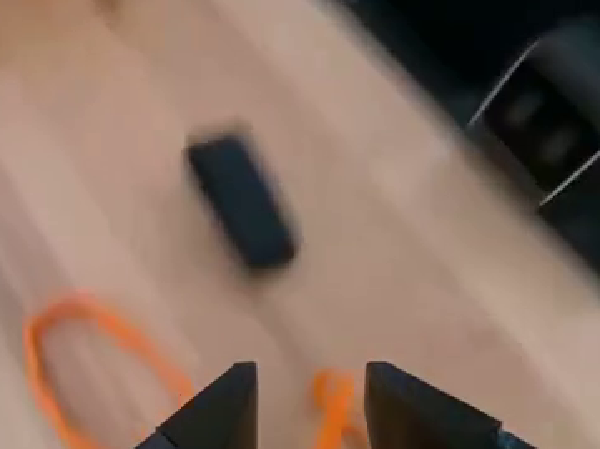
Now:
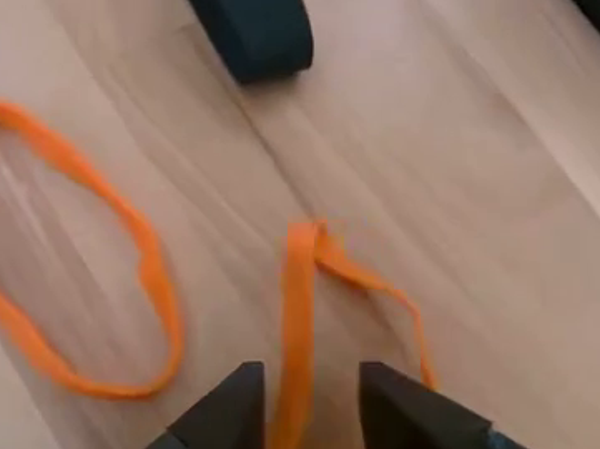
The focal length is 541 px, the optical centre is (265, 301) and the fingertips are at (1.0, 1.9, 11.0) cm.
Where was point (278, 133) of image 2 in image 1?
[278, 308]
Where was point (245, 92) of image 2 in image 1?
[252, 277]
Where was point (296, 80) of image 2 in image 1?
[289, 267]
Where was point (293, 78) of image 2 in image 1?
[287, 265]
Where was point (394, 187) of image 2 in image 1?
[367, 343]
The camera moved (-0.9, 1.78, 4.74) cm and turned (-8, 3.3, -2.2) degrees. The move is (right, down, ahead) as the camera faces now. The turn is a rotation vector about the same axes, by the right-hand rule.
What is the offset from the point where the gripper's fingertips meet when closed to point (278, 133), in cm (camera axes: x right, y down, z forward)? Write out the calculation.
Same point in image 1: (278, 308)
Lens distortion: small
Corrected for the turn = (278, 308) rotated by (8, -3.3, 2.2) degrees = (248, 232)
Shift in y = 232 − 133 = 99 px
Pixels from centre = 232 − 301 = -69 px
Depth = (focal length × move down − pixels from centre × move ahead) ÷ shift = (541 × 1.78 − (-69) × 4.74) ÷ 99 = (962.98 − (-327.06)) ÷ 99 = 1290.04 ÷ 99 = 13.0 cm
Right of the camera = (x − centre x) × depth ÷ focal length = (278 − 265) × 13.0 ÷ 541 = 0.3 cm
Down from the camera = (y − centre y) × depth ÷ focal length = (133 − 301) × 13.0 ÷ 541 = -4.0 cm
From the fingertips = (right, down, depth) − fingertips = (0.3, -4.0, 13.0) − (1.0, 1.9, 11.0) = (-0.7, -5.9, 2.0) cm
Between the fingers? no
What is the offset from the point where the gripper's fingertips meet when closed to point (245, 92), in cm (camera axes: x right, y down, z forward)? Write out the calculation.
Same point in image 1: (252, 277)
Lens distortion: small
Corrected for the turn = (252, 277) rotated by (8, -3.3, 2.2) degrees = (223, 199)
Shift in y = 199 − 92 = 107 px
Pixels from centre = 199 − 301 = -102 px
Depth = (focal length × move down − pixels from centre × move ahead) ÷ shift = (541 × 1.78 − (-102) × 4.74) ÷ 107 = (962.98 − (-483.48)) ÷ 107 = 1446.46 ÷ 107 = 13.5 cm
Right of the camera = (x − centre x) × depth ÷ focal length = (245 − 265) × 13.5 ÷ 541 = -0.5 cm
Down from the camera = (y − centre y) × depth ÷ focal length = (92 − 301) × 13.5 ÷ 541 = -5.2 cm
From the fingertips = (right, down, depth) − fingertips = (-0.5, -5.2, 13.5) − (1.0, 1.9, 11.0) = (-1.5, -7.1, 2.5) cm
Between the fingers? no
